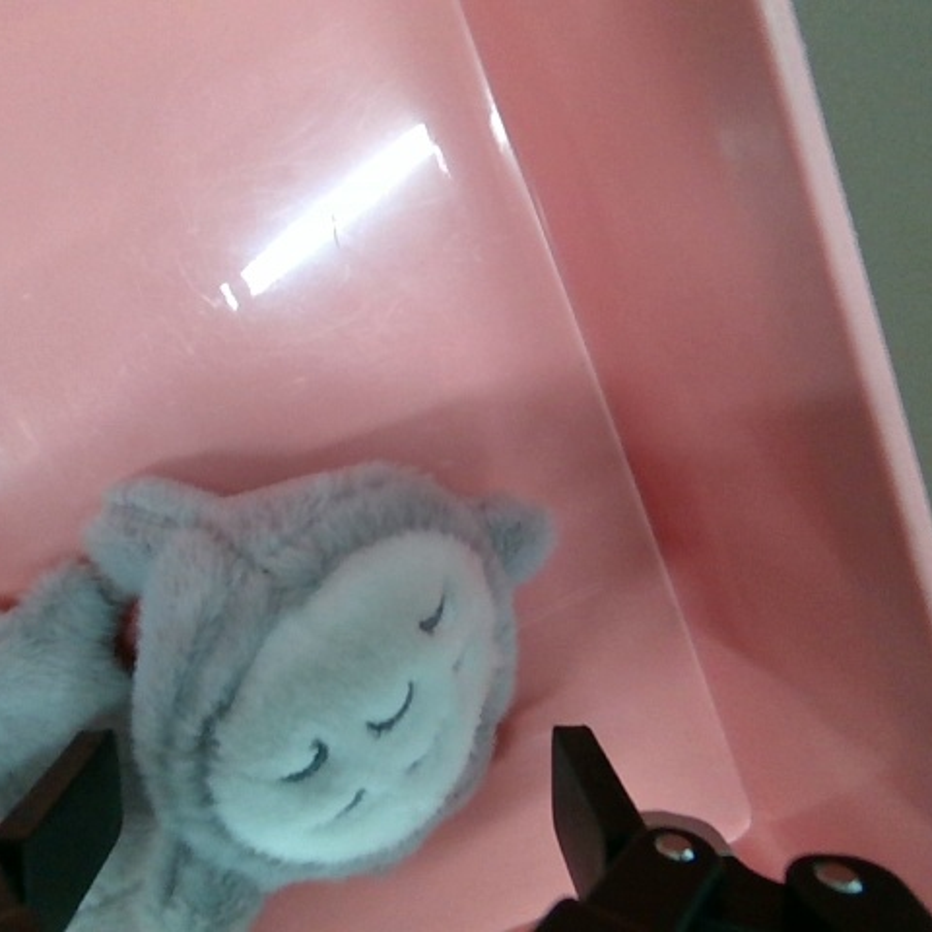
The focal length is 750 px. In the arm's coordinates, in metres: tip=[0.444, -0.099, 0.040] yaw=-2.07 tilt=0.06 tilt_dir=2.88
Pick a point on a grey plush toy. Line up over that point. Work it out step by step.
Grey plush toy: pixel (323, 688)
Spot straight below the gripper: (335, 742)
Offset right in the image ≈ -0.001 m
Offset up in the image ≈ 0.025 m
Image right, in the arm's axes = (cos(yaw), sin(yaw)) = (cos(-2.07), sin(-2.07)) = (-0.479, -0.878)
Image up, in the arm's axes = (-sin(yaw), cos(yaw)) = (0.878, -0.479)
Move = offset right × image right + offset up × image up = -0.001 × (-0.479, -0.878) + 0.025 × (0.878, -0.479) = (0.022, -0.011) m
New position = tip + move = (0.444, -0.099) + (0.022, -0.011) = (0.466, -0.110) m
Distance to move = √(0.022² + (-0.011)²) = 0.025 m
Already lined up (within 0.02 m)? 0.025 ≥ 0.02, so no
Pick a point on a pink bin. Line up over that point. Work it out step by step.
Pink bin: pixel (239, 243)
Spot straight below the gripper: (335, 742)
Offset right in the image ≈ -0.024 m
Offset up in the image ≈ 0.110 m
Image right, in the arm's axes = (cos(yaw), sin(yaw)) = (cos(-2.07), sin(-2.07)) = (-0.479, -0.878)
Image up, in the arm's axes = (-sin(yaw), cos(yaw)) = (0.878, -0.479)
Move = offset right × image right + offset up × image up = -0.024 × (-0.479, -0.878) + 0.110 × (0.878, -0.479) = (0.108, -0.032) m
New position = tip + move = (0.444, -0.099) + (0.108, -0.032) = (0.552, -0.131) m
Distance to move = √(0.108² + (-0.032)²) = 0.113 m
Already lined up (within 0.02 m)? 0.113 ≥ 0.02, so no
